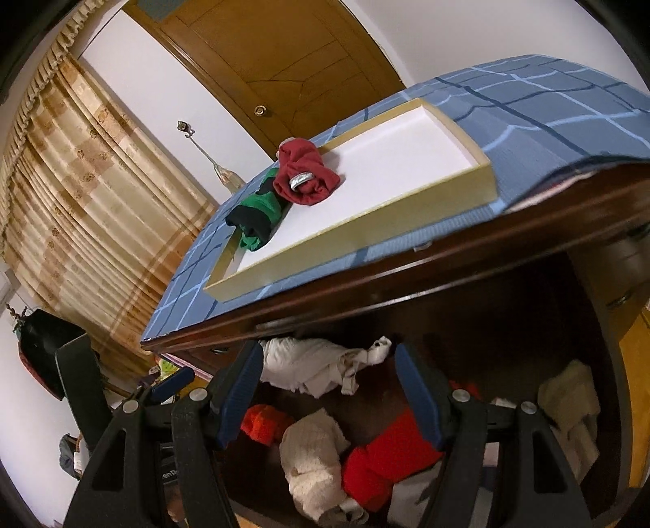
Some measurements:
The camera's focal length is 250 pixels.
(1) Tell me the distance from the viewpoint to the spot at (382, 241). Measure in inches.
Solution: 6.9in.
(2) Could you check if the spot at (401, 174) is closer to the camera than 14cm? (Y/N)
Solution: N.
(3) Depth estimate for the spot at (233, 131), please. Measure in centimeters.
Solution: 114.0cm.
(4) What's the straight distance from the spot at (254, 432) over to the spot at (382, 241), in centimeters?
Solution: 27.3cm.
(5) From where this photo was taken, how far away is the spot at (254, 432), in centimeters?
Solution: 26.6cm.
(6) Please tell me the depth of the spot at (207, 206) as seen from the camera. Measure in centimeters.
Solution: 132.1cm.
